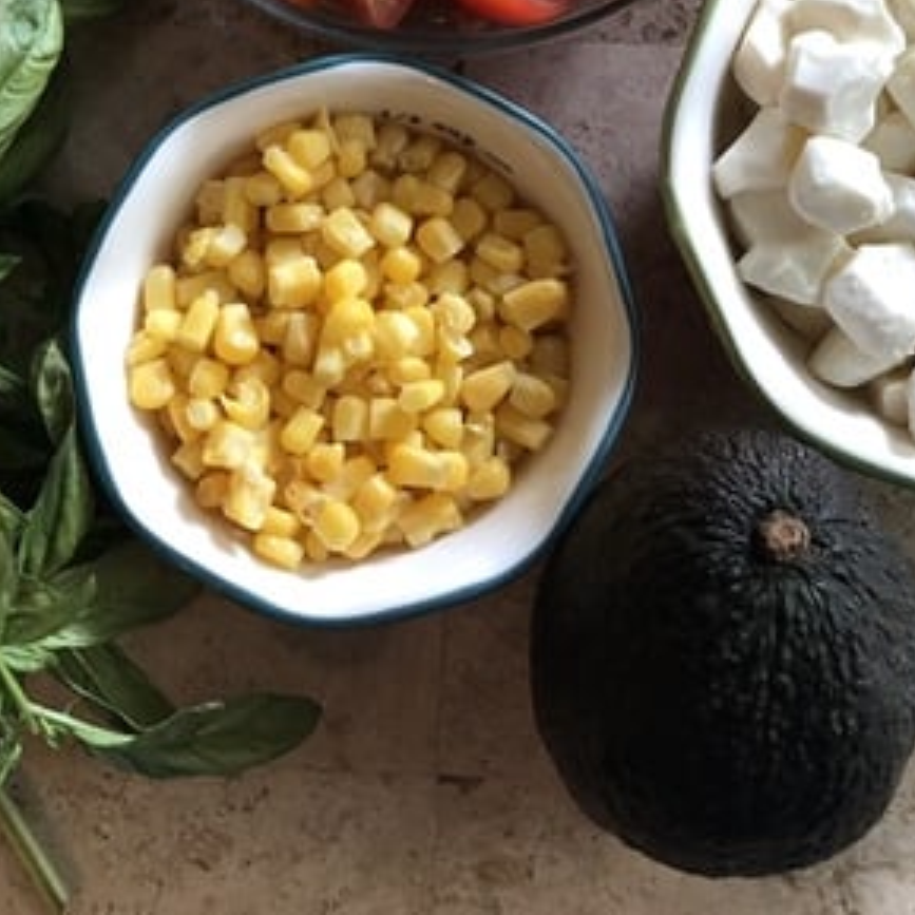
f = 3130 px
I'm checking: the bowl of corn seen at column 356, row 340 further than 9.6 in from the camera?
Yes.
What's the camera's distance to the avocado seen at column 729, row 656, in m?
About 0.542 m.
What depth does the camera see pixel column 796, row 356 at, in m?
About 0.577 m.
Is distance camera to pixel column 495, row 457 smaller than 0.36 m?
No.
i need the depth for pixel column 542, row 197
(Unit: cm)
About 59.5 cm.
